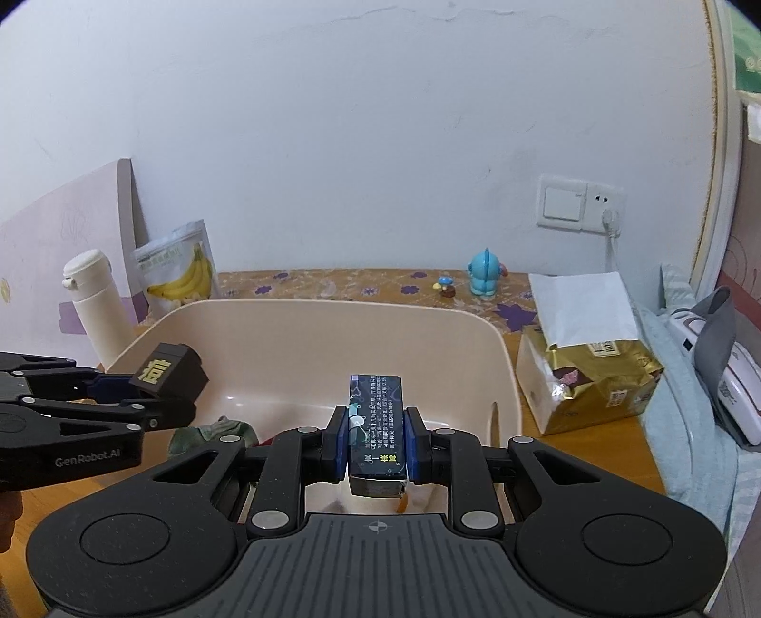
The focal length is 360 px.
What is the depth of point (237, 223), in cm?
61.6
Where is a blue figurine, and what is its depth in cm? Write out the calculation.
Location: (484, 269)
Edges: (485, 249), (485, 295)
Size in pixels = 295 - 249 = 46 px
Physical size ~ 7.0 cm
Distance from the camera = focal length * physical size / size in pixels = 360 * 7.0 / 46 = 54.8 cm
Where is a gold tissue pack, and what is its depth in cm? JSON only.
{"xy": [574, 387], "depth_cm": 27.0}
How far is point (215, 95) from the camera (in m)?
0.474
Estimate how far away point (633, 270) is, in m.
0.559
